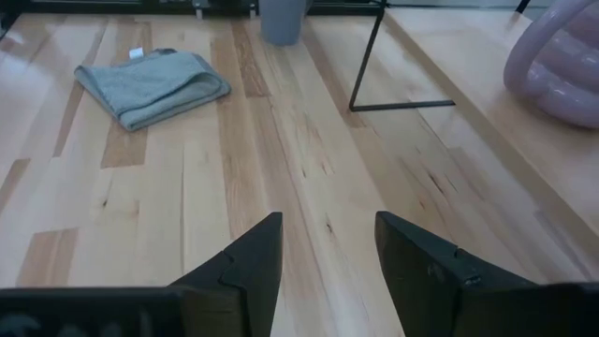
In 3D, how far are the fingertips from the ribbed lavender mug at (552, 66) in mm? A rough figure will do. Leave out the unit.
Answer: 226
Is the separation between the grey-blue cloth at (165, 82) and the tool tip below 300 mm? Write 1 for yes and 0 for no.
Answer: 0
